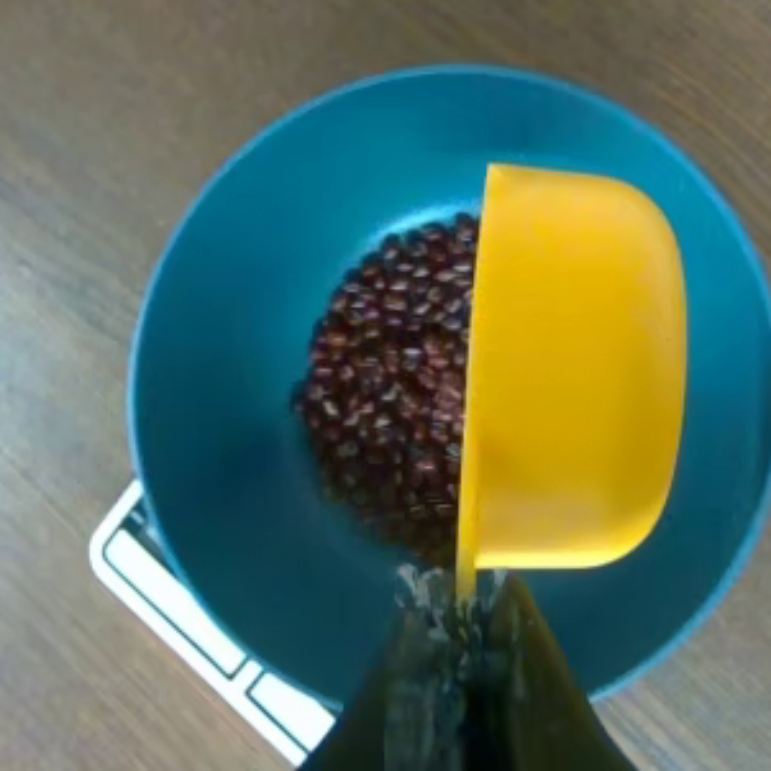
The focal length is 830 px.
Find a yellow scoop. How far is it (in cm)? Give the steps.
Position in the image: (575, 388)
Edges: (561, 567), (591, 179)
Span in pixels = √((591 − 561)² + (567 − 179)²) = 389 px
Actual span ≈ 4.8 cm
Distance from the camera = focal length × actual span / span in pixels = 830 × 4.8 / 389 = 10.2 cm
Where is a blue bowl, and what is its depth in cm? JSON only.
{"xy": [365, 167], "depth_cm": 25.2}
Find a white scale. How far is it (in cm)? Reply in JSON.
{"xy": [272, 705], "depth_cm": 28.9}
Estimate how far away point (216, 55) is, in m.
0.339
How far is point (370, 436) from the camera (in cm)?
27.0
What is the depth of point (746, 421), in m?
0.213
